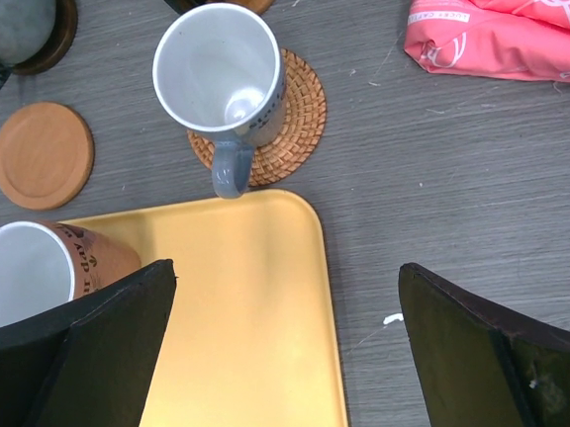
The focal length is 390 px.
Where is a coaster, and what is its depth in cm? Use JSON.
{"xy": [44, 145], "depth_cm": 31.4}
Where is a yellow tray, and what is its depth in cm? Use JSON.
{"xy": [246, 383], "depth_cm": 28.2}
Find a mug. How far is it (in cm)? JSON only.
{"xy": [218, 63], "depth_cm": 24.8}
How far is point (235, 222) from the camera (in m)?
0.290
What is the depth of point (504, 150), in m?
0.265
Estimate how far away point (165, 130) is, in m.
0.305
